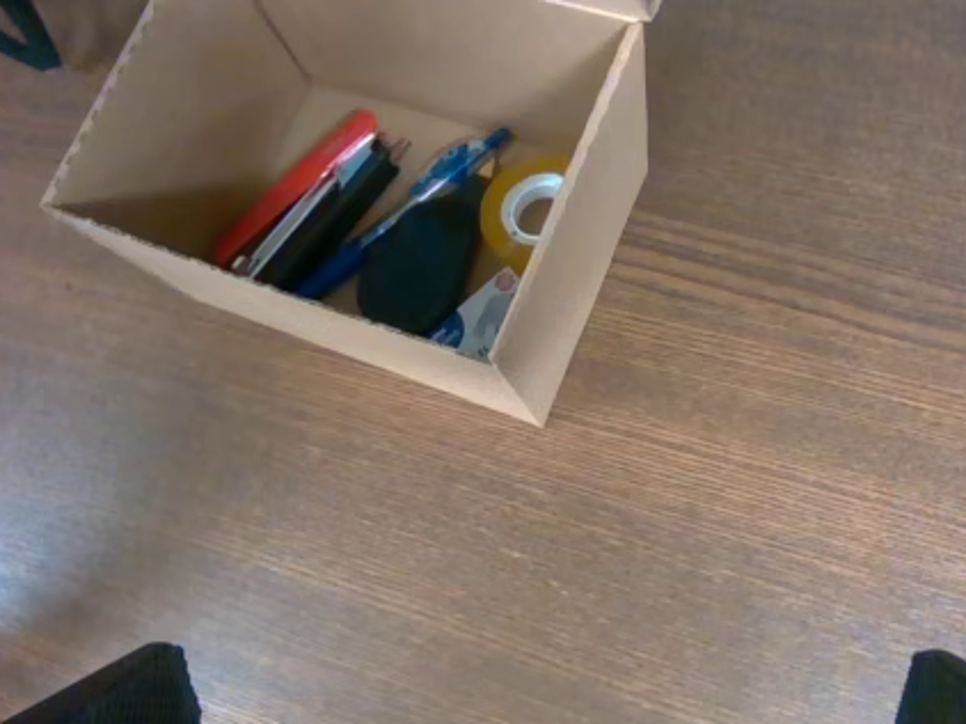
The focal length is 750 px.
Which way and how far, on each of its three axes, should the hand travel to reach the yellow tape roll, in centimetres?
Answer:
Left: 1.2 cm, then up: 2.4 cm, then forward: 28.0 cm.
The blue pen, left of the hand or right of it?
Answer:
Left.
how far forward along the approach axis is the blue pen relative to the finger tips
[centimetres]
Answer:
~29.8 cm.
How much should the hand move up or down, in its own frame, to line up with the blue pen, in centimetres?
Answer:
Up: 2.8 cm.
